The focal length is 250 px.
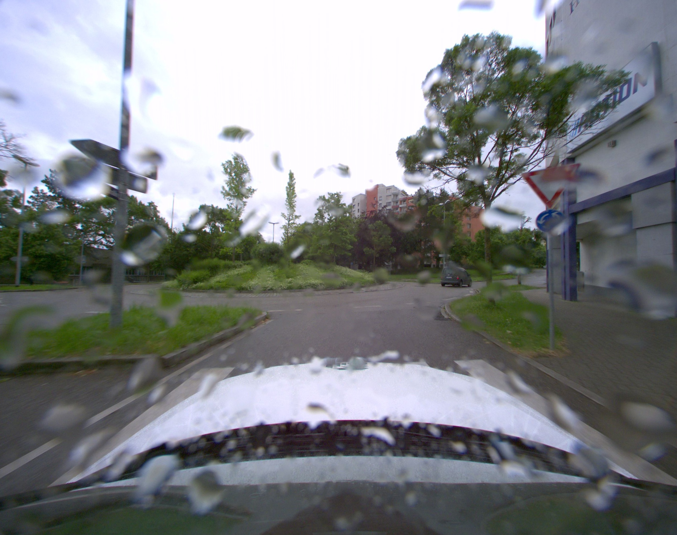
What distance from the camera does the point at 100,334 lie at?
4.45 metres

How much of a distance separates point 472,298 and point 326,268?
12.7 m

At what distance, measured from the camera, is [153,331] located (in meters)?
4.64

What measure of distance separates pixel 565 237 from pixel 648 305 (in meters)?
4.86

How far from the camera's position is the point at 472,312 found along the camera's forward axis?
7.90 metres

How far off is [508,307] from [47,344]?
11368 mm

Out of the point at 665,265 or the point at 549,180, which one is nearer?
the point at 549,180

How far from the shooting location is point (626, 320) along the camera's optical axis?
7374 millimetres

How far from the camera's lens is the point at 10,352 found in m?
3.90

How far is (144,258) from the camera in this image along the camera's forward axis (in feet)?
122

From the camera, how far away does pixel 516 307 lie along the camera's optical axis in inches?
338

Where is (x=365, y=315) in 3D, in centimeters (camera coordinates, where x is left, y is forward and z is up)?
(-69, 800, -155)

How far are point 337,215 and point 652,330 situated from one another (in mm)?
21859

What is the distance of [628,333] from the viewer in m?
5.86

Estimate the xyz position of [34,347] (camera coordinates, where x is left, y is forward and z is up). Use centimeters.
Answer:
(486, 399, -127)

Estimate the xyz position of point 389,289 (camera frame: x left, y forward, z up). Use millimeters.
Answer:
(-3179, 17384, -1602)

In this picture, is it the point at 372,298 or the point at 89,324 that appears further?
the point at 372,298

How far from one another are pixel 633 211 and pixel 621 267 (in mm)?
4178

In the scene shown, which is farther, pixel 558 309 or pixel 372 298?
pixel 372 298

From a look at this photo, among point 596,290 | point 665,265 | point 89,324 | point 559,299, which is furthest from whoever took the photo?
point 596,290

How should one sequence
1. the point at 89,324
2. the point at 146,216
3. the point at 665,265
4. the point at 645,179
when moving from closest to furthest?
the point at 89,324
the point at 665,265
the point at 645,179
the point at 146,216

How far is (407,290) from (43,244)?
128 ft

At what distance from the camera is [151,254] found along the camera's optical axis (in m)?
36.6
